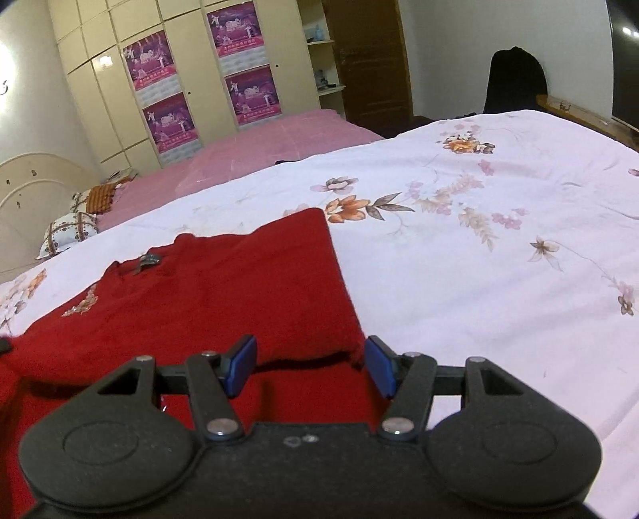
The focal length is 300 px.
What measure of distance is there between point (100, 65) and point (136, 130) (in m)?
0.751

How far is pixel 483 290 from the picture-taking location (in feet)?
0.680

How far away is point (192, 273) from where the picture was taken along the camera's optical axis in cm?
27.4

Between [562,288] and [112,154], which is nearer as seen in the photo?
[562,288]

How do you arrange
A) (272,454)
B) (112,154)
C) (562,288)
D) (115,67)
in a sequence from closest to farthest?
1. (272,454)
2. (562,288)
3. (115,67)
4. (112,154)

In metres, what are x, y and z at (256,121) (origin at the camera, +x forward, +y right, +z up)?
(2.283, -0.482, 1.290)

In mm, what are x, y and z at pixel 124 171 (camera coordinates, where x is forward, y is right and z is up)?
(2128, -1670, 890)

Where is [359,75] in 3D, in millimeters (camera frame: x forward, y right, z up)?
(2573, 477, 2041)

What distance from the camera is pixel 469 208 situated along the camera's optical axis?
0.286m

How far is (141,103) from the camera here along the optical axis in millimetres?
1871

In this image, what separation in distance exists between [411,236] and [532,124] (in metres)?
0.429

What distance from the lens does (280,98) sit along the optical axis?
7.232 ft

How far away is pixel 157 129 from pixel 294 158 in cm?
173.0

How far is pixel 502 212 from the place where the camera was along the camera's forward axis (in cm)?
27.0

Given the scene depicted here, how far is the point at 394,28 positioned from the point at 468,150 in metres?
3.122

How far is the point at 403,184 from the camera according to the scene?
345 millimetres

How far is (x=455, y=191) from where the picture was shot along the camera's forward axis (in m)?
0.314

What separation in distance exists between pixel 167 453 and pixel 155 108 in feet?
8.804

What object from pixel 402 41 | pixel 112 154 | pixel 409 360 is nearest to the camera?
pixel 409 360

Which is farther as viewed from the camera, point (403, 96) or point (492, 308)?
point (403, 96)

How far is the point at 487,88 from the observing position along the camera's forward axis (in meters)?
1.662

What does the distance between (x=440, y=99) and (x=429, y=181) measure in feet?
9.933

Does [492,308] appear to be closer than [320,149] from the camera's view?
Yes
